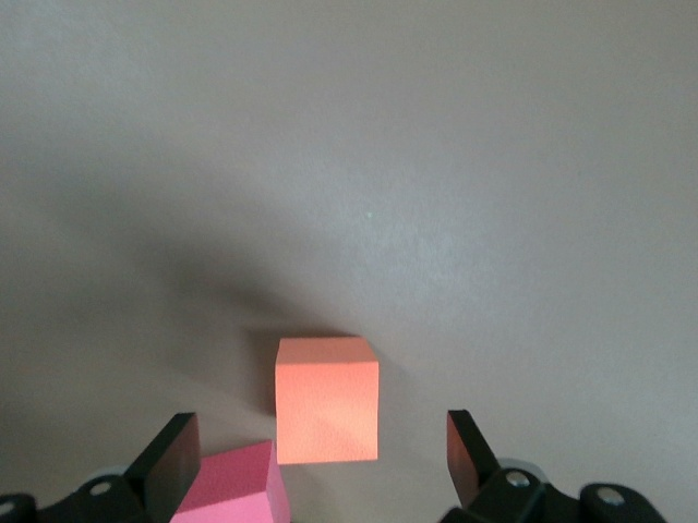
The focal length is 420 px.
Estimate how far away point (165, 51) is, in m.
0.271
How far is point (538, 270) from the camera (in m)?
0.309
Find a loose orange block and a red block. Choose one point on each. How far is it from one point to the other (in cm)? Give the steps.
Loose orange block: pixel (325, 400), depth ≈ 24.6 cm
Red block: pixel (235, 484), depth ≈ 26.2 cm
Difference across the image ≈ 8.2 cm
Depth difference = 26.2 - 24.6 = 1.6 cm
Straight-line distance = √(difference across the image² + depth difference²) = √(8.2² + 1.6²) = 8.4 cm
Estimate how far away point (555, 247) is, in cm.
30.9
